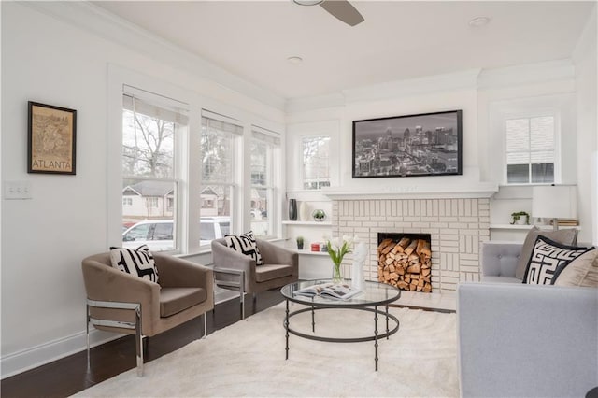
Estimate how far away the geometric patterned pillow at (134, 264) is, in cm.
292.2
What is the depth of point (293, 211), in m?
5.758
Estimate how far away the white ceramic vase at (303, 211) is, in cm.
575.4
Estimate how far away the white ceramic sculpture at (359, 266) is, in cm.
298.4
